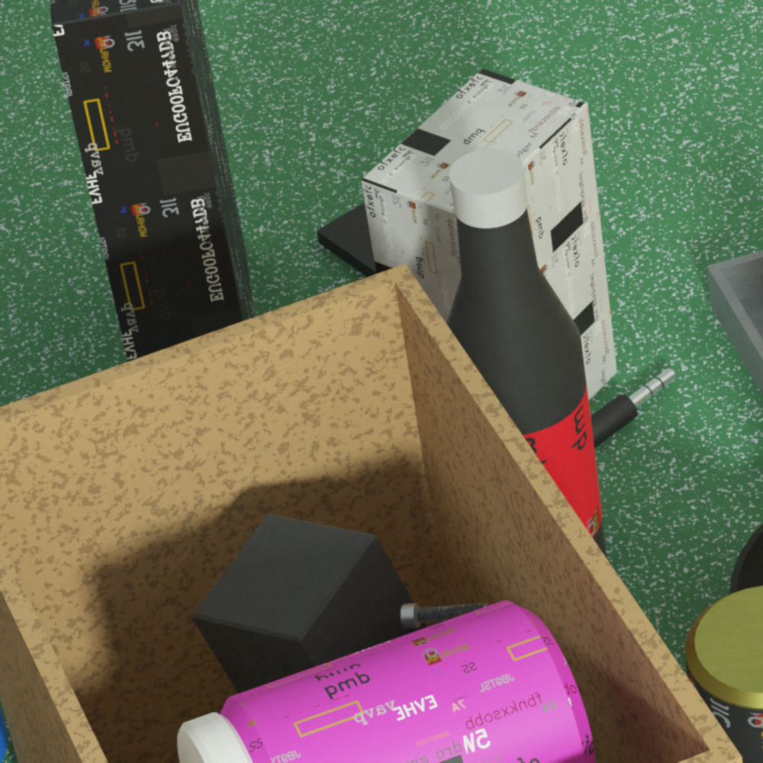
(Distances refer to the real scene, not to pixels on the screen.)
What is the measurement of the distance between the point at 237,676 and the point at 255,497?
3.44 inches

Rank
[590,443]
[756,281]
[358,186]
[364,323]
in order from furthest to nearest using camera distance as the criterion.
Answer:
[358,186], [756,281], [590,443], [364,323]

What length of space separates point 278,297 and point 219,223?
21.8 centimetres

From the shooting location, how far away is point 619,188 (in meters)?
1.80

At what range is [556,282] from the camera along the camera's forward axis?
5.315ft

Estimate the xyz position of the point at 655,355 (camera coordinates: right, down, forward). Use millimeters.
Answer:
(129, -12, 1699)

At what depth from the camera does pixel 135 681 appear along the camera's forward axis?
149.0cm

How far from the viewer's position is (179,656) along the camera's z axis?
58.71 inches

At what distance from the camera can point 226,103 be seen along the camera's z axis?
74.58 inches

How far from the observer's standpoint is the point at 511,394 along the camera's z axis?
148.2 cm

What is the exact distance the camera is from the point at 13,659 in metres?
1.36

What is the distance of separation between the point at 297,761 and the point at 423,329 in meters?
0.24

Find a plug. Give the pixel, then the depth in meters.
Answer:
[626,407], 1.657 meters

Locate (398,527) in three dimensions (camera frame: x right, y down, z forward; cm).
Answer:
(0.7, 6.1, 149.5)

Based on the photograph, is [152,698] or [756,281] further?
[756,281]

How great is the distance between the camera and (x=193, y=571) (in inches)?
57.72

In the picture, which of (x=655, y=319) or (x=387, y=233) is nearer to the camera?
(x=387, y=233)

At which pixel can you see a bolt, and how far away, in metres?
(420,616), 1.372 metres

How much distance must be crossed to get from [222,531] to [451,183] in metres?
0.17
